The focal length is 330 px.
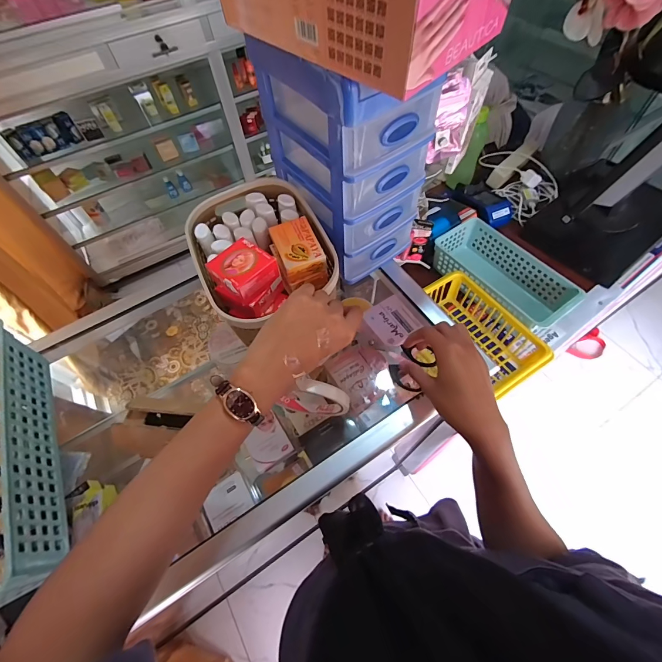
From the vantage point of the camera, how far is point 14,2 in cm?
106.9

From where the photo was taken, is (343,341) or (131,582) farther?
(343,341)

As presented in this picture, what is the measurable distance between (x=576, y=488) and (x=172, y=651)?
1.549 meters

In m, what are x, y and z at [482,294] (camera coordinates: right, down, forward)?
(0.312, -0.075, 0.684)

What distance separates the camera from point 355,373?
0.619 metres

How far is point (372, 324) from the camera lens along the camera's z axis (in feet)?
1.718

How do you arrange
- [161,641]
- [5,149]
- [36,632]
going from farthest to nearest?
[5,149], [161,641], [36,632]

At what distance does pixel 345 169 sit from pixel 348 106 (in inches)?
2.31

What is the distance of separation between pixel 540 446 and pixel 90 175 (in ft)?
7.446

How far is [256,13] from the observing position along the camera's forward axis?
0.283 metres

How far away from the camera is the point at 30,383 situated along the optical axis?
0.400 meters

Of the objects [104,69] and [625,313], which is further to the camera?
[625,313]

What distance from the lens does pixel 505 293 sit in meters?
0.800

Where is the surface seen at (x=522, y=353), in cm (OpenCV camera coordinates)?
(39.7, 4.6, 68.9)

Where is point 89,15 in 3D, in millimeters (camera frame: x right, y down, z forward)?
(-790, -1032, 1088)

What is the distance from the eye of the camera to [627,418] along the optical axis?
4.324 feet

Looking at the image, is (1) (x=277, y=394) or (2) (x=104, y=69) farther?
(2) (x=104, y=69)

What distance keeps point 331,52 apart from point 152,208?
5.922ft

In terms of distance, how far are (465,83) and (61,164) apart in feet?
5.424

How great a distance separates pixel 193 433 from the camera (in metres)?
0.258

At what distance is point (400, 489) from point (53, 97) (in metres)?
1.990

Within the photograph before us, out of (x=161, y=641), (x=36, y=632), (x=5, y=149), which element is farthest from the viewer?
(x=5, y=149)

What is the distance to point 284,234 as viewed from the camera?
41.5 cm
